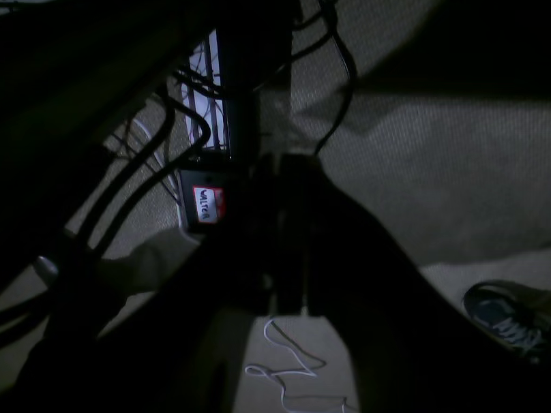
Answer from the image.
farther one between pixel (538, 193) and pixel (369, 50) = pixel (538, 193)
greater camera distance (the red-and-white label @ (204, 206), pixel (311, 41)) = the red-and-white label @ (204, 206)
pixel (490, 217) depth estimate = 0.69 metres
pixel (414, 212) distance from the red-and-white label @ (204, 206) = 0.39 metres
